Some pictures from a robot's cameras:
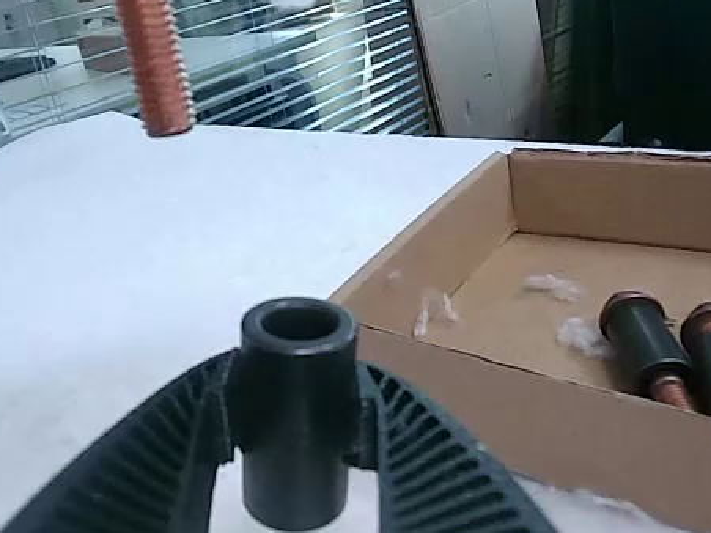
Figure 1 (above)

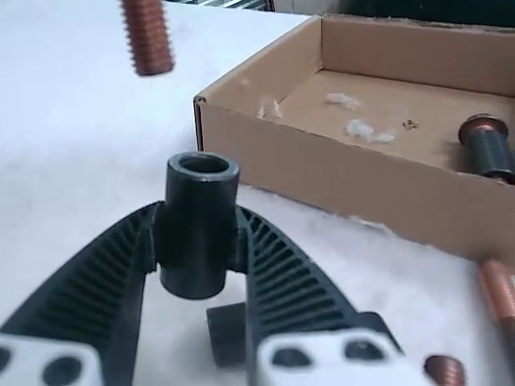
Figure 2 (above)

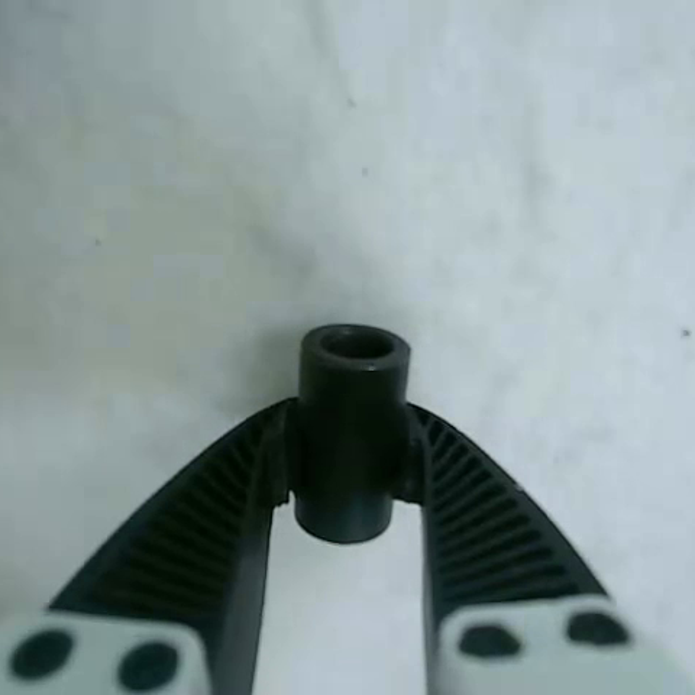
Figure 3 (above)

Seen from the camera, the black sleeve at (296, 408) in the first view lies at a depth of 11 cm.
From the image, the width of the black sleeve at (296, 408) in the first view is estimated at 2 cm.
